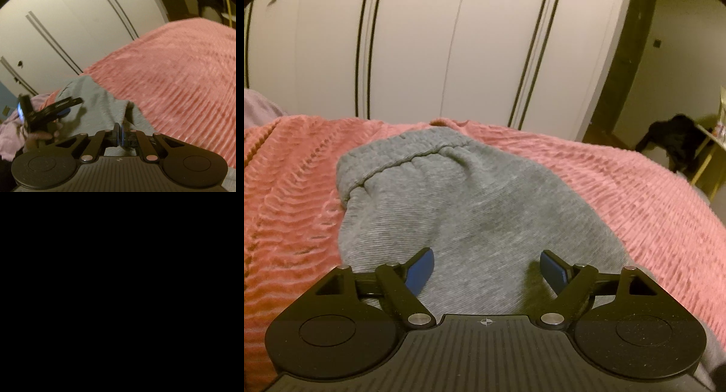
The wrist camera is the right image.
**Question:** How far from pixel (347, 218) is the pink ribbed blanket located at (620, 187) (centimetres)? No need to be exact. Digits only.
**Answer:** 39

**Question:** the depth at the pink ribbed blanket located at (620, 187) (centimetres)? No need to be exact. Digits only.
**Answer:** 34

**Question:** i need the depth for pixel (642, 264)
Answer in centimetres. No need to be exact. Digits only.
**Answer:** 22

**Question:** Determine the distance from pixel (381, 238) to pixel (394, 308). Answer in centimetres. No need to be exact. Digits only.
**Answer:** 7

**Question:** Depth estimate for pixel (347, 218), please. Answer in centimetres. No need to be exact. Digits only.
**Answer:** 13

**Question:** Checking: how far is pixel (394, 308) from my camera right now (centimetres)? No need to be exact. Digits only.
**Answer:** 6

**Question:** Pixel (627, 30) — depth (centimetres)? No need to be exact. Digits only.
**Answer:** 181

